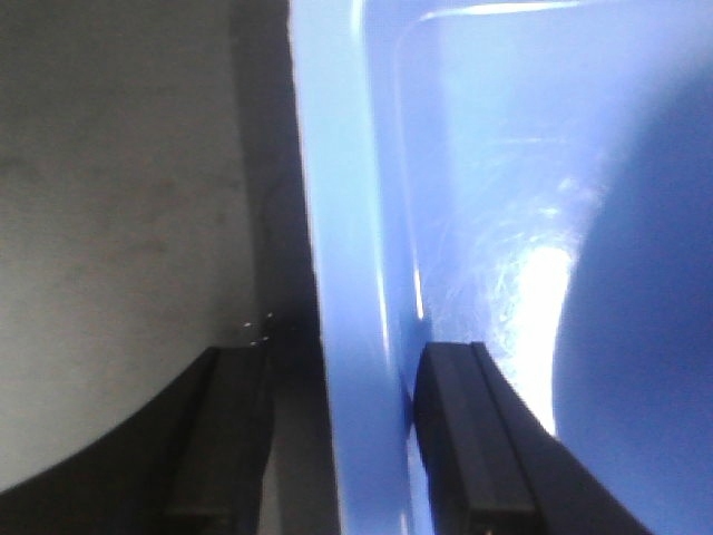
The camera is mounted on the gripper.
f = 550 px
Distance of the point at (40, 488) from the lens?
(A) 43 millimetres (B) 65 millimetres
B
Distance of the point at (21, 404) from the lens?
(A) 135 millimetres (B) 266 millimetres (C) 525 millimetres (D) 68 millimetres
A
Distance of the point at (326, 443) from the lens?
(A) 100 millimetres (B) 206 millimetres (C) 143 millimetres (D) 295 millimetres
C
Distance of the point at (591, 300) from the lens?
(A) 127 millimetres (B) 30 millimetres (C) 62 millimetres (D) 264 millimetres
A
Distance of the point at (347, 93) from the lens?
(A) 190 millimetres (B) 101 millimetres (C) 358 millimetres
B
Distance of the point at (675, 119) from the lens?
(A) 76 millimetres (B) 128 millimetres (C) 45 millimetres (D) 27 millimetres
B
